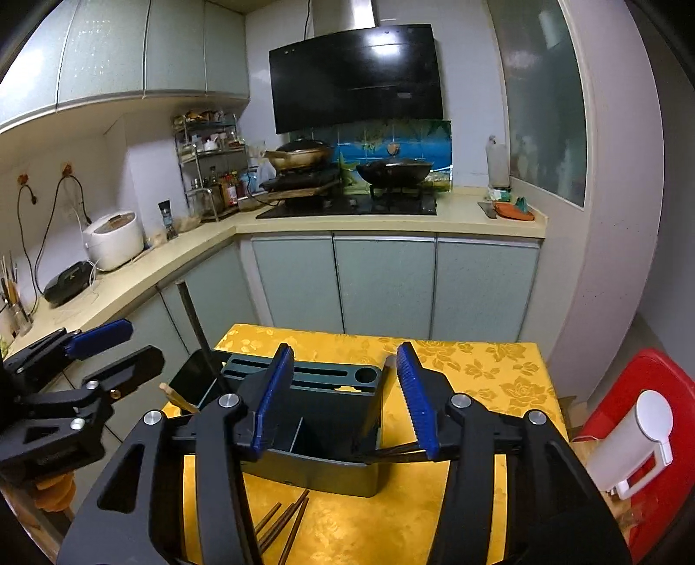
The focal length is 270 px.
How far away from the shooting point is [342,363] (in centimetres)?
46.1

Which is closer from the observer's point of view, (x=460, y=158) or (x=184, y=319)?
(x=184, y=319)

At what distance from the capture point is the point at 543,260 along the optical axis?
71.6 cm

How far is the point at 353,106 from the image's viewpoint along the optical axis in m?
1.060

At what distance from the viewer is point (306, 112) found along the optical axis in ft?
3.693

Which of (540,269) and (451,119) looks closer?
(540,269)

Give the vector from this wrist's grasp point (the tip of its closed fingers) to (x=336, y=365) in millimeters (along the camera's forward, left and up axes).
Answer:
(108, 9, -37)

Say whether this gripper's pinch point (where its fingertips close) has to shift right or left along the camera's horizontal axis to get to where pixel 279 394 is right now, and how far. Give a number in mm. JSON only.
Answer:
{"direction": "left", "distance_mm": 26}

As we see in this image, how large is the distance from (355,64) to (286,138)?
1.947 feet

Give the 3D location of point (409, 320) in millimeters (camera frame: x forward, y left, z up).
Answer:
(1033, -254, -138)

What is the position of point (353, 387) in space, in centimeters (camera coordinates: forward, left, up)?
(21.5, -0.7, -8.5)

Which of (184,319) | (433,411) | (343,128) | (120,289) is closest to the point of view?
(433,411)

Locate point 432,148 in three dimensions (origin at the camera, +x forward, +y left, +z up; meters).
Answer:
(1.167, -0.439, 0.686)

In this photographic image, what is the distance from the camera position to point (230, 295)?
42.55 inches

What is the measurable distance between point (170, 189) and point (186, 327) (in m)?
0.735

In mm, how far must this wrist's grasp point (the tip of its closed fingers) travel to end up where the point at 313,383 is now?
108

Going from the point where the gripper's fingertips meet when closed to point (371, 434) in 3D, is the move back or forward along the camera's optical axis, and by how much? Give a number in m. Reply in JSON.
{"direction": "forward", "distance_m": 0.095}

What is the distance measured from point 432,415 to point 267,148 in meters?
1.652

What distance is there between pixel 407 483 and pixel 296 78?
60.44 inches

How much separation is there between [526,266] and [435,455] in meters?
0.948

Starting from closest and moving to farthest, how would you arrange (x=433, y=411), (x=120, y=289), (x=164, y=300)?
(x=433, y=411), (x=120, y=289), (x=164, y=300)

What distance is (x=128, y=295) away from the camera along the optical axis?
589 millimetres

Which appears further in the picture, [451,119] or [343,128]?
[343,128]

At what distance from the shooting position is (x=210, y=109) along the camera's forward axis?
1.109 m

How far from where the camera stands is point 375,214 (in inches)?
36.86

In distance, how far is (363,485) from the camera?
0.719 ft

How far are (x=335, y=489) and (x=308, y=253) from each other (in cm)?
86.0
